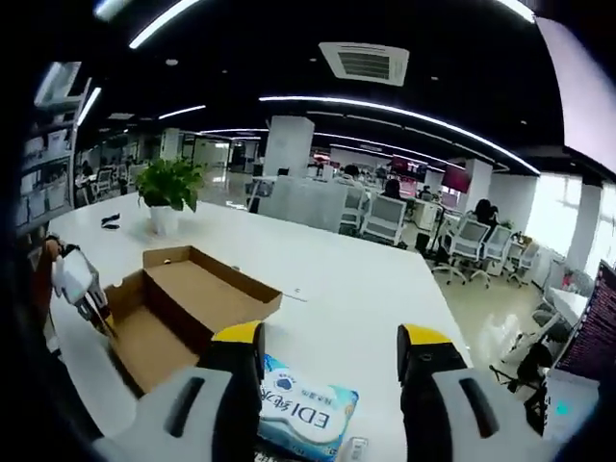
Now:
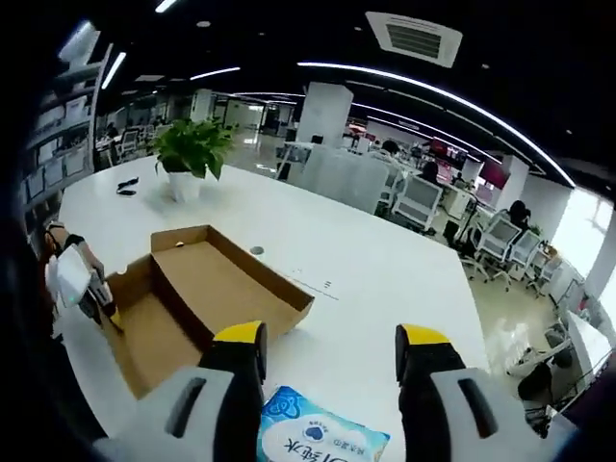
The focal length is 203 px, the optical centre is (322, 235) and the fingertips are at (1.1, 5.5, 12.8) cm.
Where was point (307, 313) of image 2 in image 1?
[278, 308]
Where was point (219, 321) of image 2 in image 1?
[212, 321]
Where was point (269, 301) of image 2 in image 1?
[247, 302]
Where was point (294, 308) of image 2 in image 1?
[263, 303]
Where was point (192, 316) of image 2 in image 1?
[189, 316]
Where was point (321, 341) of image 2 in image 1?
[297, 335]
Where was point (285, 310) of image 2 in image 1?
[258, 306]
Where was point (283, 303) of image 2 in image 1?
[256, 301]
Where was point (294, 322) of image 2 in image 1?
[265, 315]
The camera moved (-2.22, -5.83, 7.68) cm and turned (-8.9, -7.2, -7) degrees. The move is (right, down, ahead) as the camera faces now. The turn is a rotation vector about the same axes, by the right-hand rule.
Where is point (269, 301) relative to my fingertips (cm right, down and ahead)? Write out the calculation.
Match in image 1: (247, 302)
Lens distortion: small
Corrected for the turn = (247, 302) rotated by (8.9, 7.2, 7) degrees = (272, 259)
Disparity in y = 259 - 301 = -42 px
Pixels from centre = 259 - 235 = 24 px
Depth = (focal length * move down - pixels from centre * move ahead) / disparity = (203 * (-5.83) - 24 * 7.68) / (-42) = (-1183.49 - 184.32) / (-42) = -1367.81 / (-42) = 32.6 cm
Right of the camera: about -9.0 cm
Down from the camera: about 11.4 cm
Offset = (right, down, depth) - fingertips = (-9.0, 11.4, 32.6) - (1.1, 5.5, 12.8) = (-10.1, 5.9, 19.8) cm
Between the fingers? no
